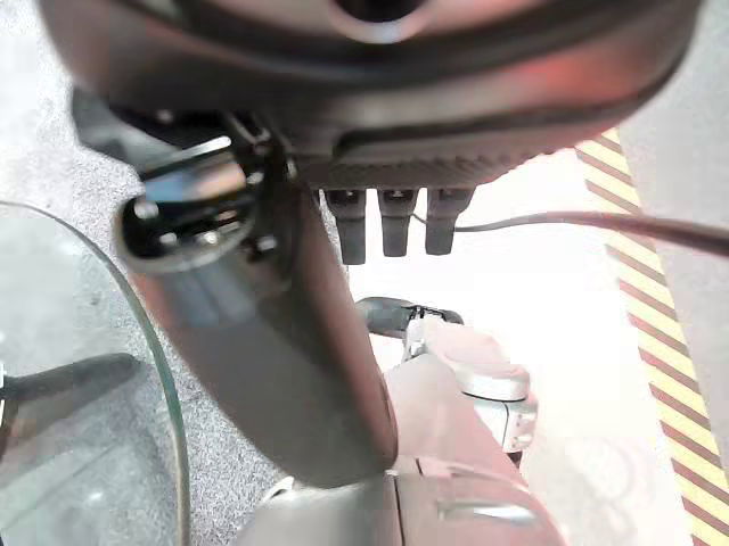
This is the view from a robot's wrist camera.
[request] What distance is the spot at (526, 31) from the camera at?
[reply] 4.5 cm.
[request] Tell me how far into the scene the spot at (418, 165) sits, measured from the camera.
[reply] 7.1 cm.
[request] distance from camera to the spot at (199, 399)?
[reply] 84.2 cm.
[request] Find the real distance, not the image one, between the spot at (654, 397) and the spot at (691, 520).
[reply] 22.2 cm.
[request] The spot at (660, 150) is how far from the camera?
[reply] 65.7 cm.
[request] So how far is the spot at (418, 165) from the spot at (526, 31)?
[reply] 2.9 cm.
[request] Depth to the spot at (637, 382), please.
[reply] 61.6 cm.
[request] I'd like to know the distance between the spot at (637, 382) and the spot at (660, 150).
[reply] 44.0 cm.
